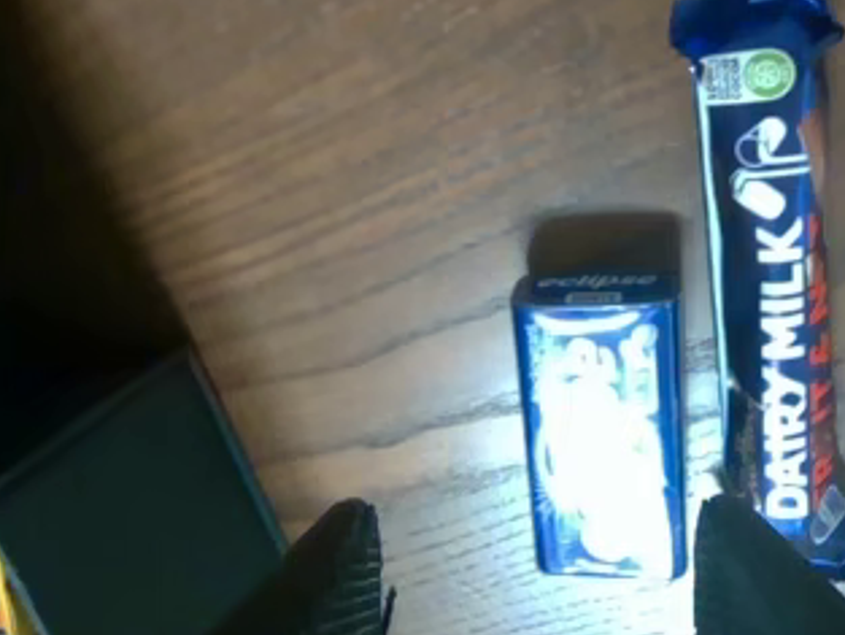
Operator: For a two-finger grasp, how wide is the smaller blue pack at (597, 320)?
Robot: Something like 37mm.
